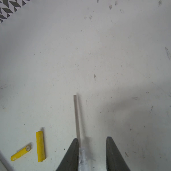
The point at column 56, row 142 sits 0.149 m from the camera.
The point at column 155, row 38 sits 0.127 m from the camera.
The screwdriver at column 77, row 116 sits 0.145 m from the camera.
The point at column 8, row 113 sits 0.228 m from the camera.
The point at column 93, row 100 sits 0.141 m from the camera.
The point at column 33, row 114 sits 0.190 m from the camera.
